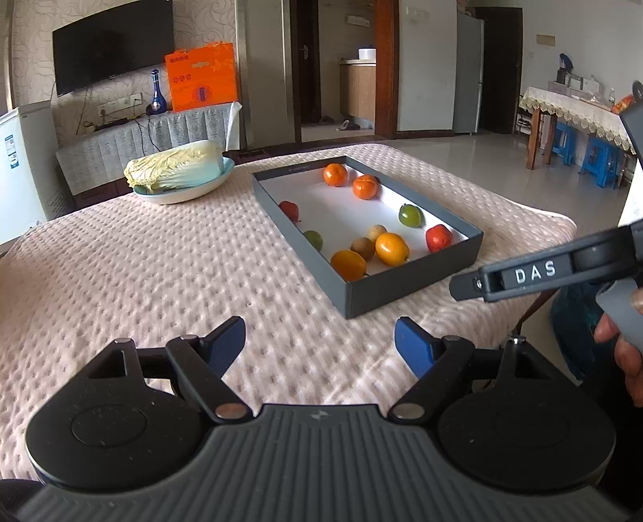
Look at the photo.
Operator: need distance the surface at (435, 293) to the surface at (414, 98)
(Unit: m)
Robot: 2.84 meters
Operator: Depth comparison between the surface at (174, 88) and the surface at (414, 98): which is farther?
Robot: The surface at (414, 98)
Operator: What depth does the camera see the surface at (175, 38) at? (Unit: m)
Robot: 1.50 meters
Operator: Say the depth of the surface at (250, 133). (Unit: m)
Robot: 2.10 meters
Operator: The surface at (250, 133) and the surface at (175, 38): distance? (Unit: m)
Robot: 0.97 meters
